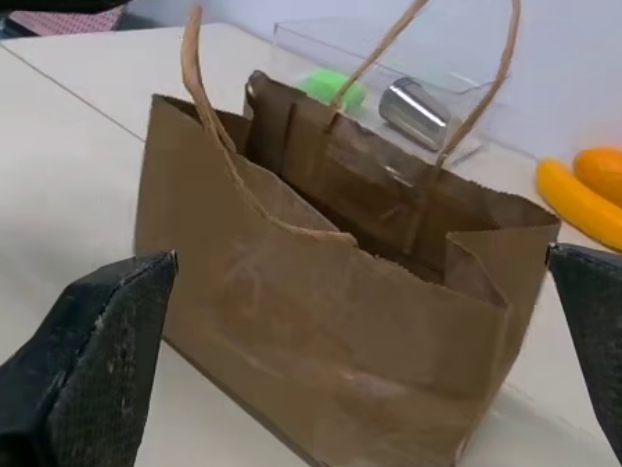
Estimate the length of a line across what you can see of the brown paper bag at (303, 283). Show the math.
Physical size ≈ 15.6 cm
Opposite edges: (238, 402), (383, 140)
Size in pixels = √((383 − 238)² + (402 − 140)²) = 299 px
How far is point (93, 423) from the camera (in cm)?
6.6
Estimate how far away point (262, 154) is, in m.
0.328
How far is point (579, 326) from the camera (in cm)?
9.0
